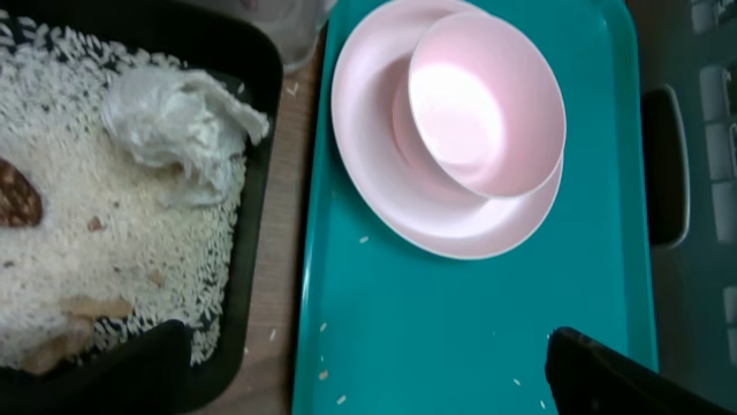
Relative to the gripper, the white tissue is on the left.
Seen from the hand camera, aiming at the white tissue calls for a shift up.
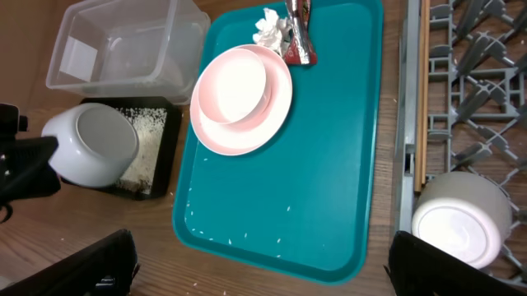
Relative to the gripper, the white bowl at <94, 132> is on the left.
